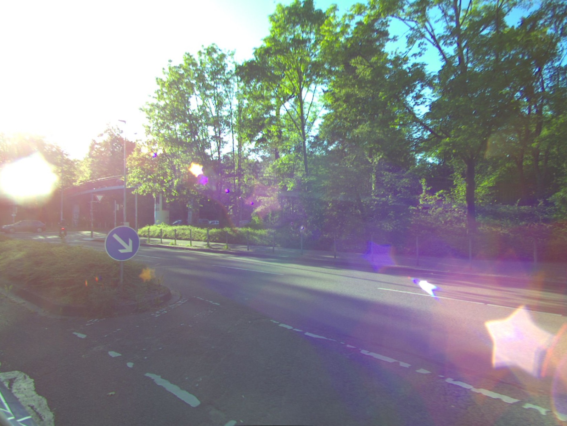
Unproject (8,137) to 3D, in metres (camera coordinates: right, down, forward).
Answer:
(-38.26, -10.24, 48.29)

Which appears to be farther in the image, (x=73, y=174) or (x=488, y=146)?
(x=73, y=174)

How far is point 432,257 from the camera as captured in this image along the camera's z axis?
44.8ft

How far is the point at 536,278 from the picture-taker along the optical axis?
9034 millimetres

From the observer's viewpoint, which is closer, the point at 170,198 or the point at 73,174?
the point at 170,198

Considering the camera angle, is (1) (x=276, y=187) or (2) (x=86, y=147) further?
(2) (x=86, y=147)

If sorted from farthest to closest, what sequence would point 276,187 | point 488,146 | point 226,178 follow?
point 226,178 > point 276,187 > point 488,146

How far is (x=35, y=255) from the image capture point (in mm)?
7862

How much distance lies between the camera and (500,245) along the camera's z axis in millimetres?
12800

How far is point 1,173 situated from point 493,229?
195 feet

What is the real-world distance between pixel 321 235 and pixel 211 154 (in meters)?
10.1

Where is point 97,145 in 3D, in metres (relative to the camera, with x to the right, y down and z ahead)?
(-38.44, -13.50, 72.05)

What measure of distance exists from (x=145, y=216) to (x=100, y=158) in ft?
55.8

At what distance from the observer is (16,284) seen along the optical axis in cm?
713

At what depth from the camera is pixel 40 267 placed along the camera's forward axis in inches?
288

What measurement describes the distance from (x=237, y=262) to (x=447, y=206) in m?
12.9

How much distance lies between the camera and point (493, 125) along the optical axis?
10762 millimetres

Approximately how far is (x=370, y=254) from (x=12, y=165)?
55284 mm

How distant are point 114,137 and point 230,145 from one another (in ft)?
186

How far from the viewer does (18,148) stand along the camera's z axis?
46375 millimetres

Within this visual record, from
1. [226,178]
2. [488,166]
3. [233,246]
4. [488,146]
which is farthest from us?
[226,178]

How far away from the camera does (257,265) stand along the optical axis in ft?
38.3

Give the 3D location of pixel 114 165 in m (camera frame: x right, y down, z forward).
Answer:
(-30.94, -8.39, 63.99)
